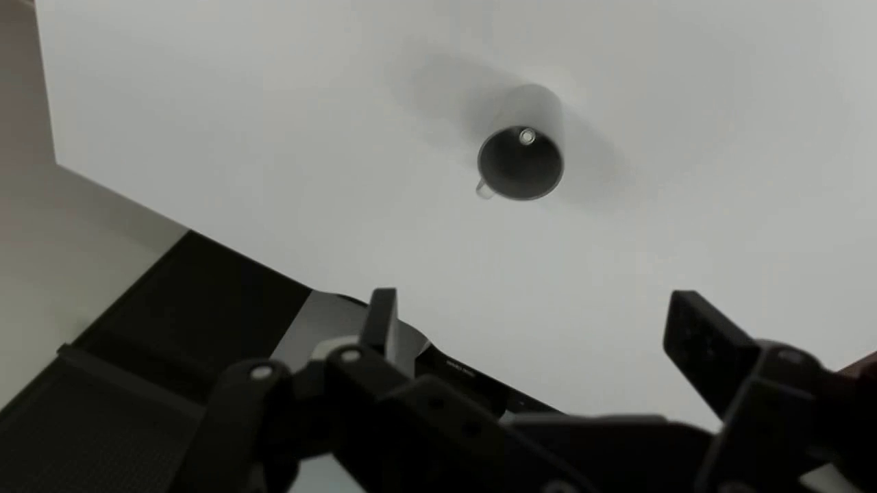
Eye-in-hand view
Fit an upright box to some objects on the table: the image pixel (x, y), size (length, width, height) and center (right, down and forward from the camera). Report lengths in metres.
white mug: [521, 158], [0.108, 0.081, 0.139], [0.092, -0.107, 0.542] m

